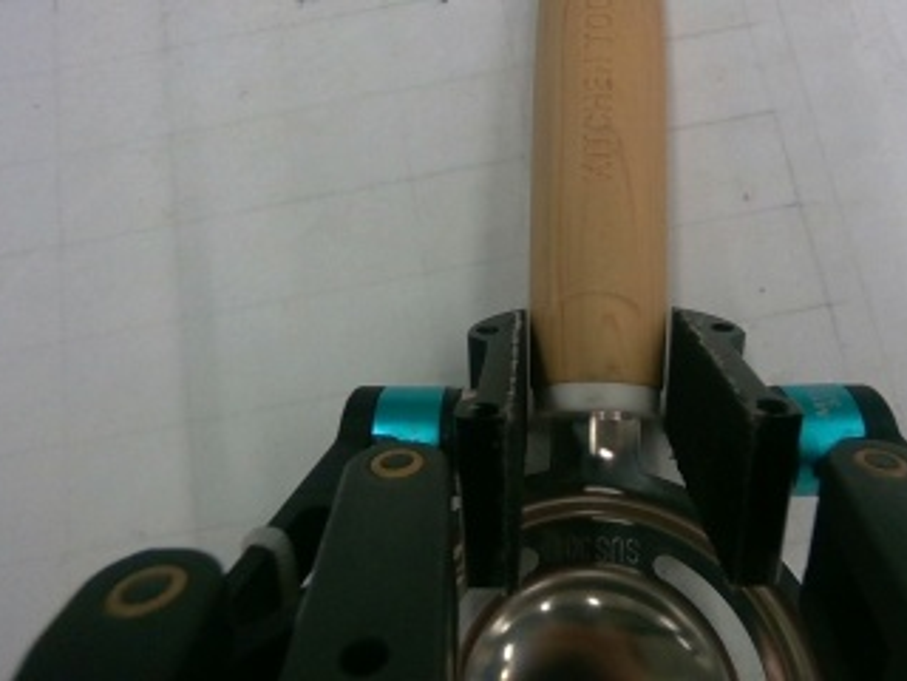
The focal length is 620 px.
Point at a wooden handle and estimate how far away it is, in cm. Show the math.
Pixel: (599, 52)
Edges: (534, 194), (664, 194)
Size in pixels = 664 - 534 = 130 px
Actual size ≈ 2.0 cm
Depth = focal length × actual size / size in pixels = 620 × 2.0 / 130 = 9.5 cm
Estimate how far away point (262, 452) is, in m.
0.111
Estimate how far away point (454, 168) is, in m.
0.119
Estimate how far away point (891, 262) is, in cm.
11.2
